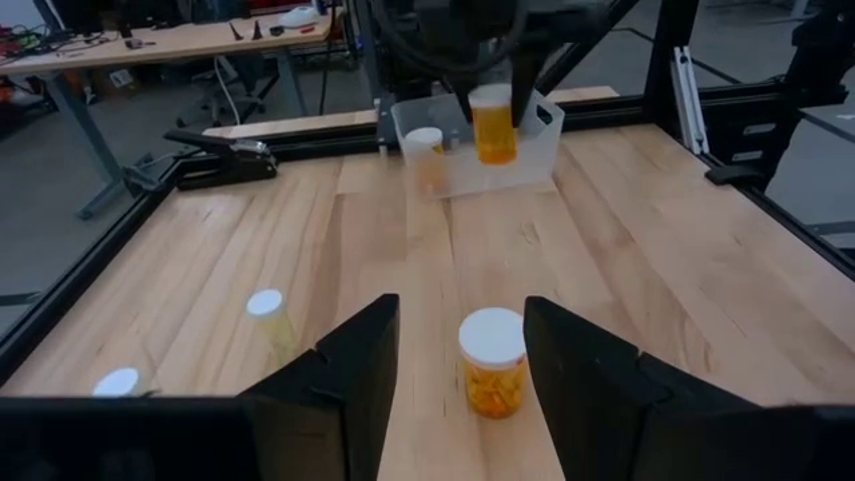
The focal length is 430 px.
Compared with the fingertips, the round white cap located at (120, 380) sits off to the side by 20.7 cm left.
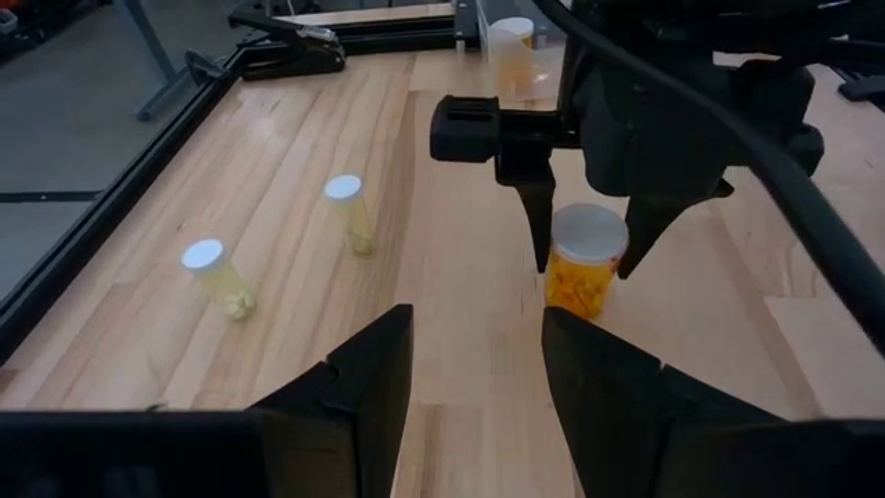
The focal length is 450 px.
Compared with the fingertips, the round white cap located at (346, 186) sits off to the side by 8.2 cm left.
